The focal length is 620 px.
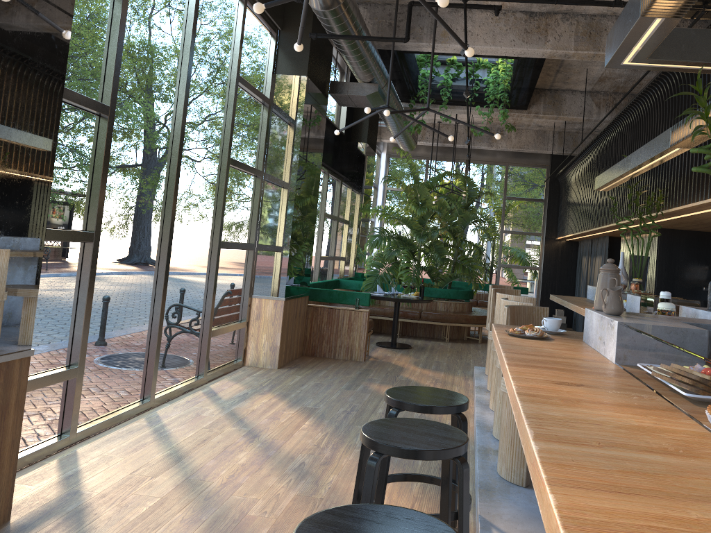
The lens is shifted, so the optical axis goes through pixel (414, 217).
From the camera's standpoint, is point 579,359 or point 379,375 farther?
point 379,375

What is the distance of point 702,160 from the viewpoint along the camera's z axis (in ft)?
17.9

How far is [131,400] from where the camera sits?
463 centimetres

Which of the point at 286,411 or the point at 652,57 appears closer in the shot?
the point at 652,57

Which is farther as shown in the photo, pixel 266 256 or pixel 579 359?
pixel 266 256

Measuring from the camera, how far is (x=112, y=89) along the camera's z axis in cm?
398

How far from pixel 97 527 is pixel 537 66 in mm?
7172

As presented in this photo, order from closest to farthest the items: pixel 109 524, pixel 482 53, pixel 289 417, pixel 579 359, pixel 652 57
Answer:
pixel 579 359 → pixel 652 57 → pixel 109 524 → pixel 289 417 → pixel 482 53

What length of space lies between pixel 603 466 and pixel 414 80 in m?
9.13

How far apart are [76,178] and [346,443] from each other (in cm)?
251

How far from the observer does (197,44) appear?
5.21 m

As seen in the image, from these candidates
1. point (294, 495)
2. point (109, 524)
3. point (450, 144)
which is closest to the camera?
point (109, 524)

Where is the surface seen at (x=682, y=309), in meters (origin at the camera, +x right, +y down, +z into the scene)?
(1.71, 0.59, 3.93)

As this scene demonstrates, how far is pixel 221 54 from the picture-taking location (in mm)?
5685

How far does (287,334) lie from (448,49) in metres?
3.98

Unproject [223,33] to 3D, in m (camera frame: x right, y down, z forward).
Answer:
(-1.77, -1.70, 5.71)

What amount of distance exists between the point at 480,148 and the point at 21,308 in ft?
40.0

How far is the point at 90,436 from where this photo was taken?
4.05 metres

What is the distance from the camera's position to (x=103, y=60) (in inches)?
156

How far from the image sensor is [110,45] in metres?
4.00

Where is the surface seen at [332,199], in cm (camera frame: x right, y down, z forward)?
(-140, -30, 1059)

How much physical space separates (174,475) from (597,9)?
647 centimetres

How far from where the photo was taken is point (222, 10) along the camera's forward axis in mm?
5639
